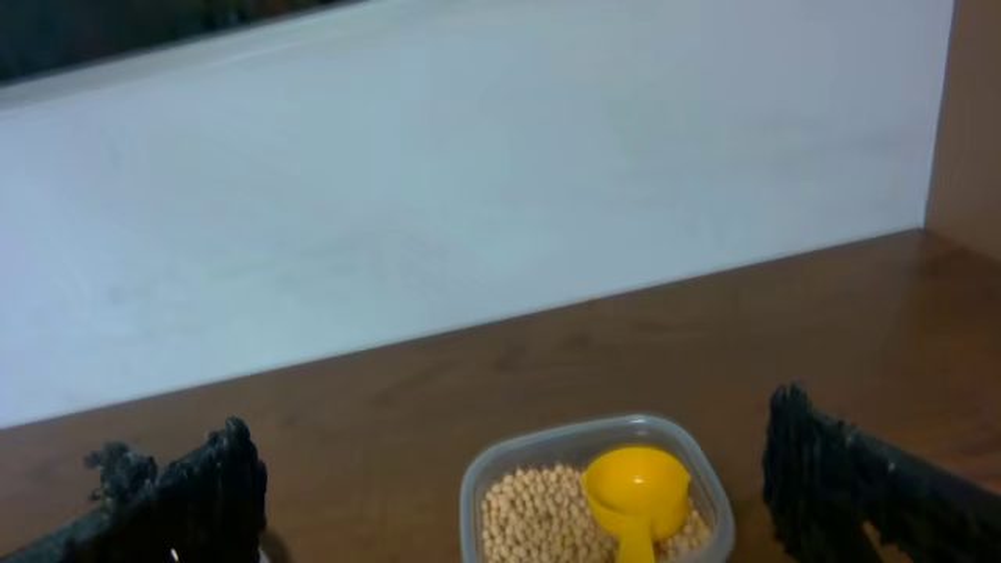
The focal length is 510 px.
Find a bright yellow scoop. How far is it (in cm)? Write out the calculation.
Location: (637, 479)
Endpoints: (598, 523), (690, 477)
Apparent span = √((690 − 598)² + (523 − 477)²) = 103 px
Physical span ≈ 6.5 cm
Depth = focal length × physical span / apparent span = 510 × 6.5 / 103 = 32.2 cm
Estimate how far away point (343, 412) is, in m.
0.54
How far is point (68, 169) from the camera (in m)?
0.53
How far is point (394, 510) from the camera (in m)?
0.42
